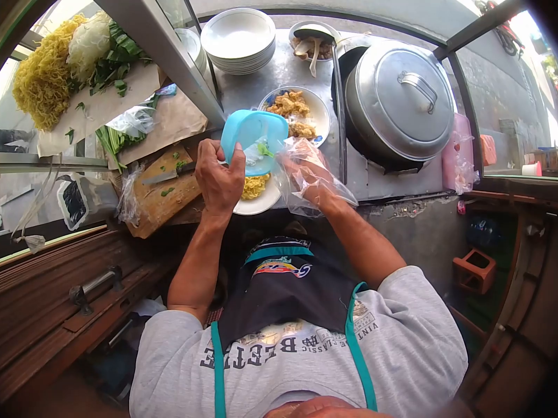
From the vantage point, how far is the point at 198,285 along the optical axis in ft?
1.173

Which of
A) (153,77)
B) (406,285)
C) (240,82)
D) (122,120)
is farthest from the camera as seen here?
(240,82)

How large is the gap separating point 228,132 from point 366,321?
0.342 metres

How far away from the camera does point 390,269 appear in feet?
1.126

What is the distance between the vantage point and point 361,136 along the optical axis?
0.537 meters

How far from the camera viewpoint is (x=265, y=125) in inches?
16.26

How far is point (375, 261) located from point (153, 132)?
0.605 m

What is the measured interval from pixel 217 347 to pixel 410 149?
58.3cm

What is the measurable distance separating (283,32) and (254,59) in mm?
211

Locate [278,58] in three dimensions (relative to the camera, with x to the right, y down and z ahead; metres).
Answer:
(0.006, -0.435, 0.509)

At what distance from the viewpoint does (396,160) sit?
0.549 m

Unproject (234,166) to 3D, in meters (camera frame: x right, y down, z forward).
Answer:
(-0.069, -0.067, 0.331)

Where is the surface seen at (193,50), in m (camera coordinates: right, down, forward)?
(-0.189, -0.368, 0.365)

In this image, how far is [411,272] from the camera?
0.309 meters

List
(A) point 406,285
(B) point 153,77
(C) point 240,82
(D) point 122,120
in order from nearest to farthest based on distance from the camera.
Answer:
(B) point 153,77, (A) point 406,285, (D) point 122,120, (C) point 240,82

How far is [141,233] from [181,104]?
371 mm

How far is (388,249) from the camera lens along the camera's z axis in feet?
1.146

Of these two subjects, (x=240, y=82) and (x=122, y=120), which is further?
(x=240, y=82)

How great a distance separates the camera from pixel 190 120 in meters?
0.476

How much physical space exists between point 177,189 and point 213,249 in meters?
0.240

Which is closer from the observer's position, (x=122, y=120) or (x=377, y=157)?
(x=122, y=120)

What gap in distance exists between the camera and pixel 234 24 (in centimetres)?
41.3
